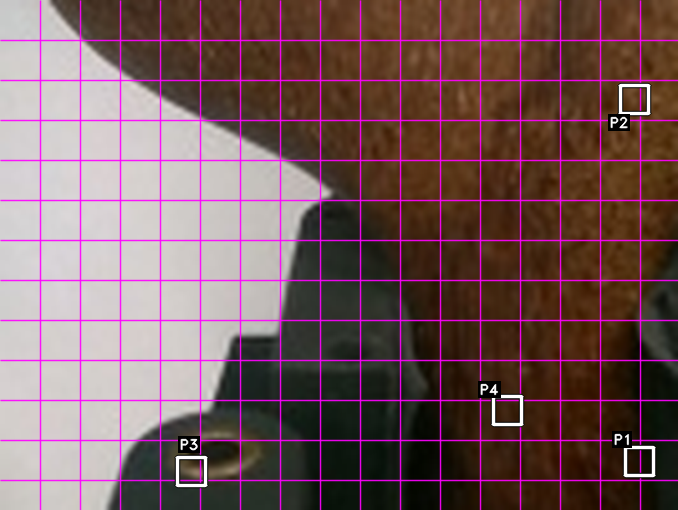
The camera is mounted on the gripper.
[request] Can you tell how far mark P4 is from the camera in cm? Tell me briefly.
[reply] That's 8.0 centimeters.
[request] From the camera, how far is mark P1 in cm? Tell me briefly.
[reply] Mark P1 sits about 8.0 centimeters away.
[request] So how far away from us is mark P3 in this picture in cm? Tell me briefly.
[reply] 6.8 centimeters, roughly.
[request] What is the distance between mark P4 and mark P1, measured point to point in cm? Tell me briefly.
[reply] It comes to 1.0 centimeters.
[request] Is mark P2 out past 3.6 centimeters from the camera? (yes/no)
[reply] yes
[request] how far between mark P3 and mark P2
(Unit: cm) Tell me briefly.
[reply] My estimate is 4.1 centimeters.
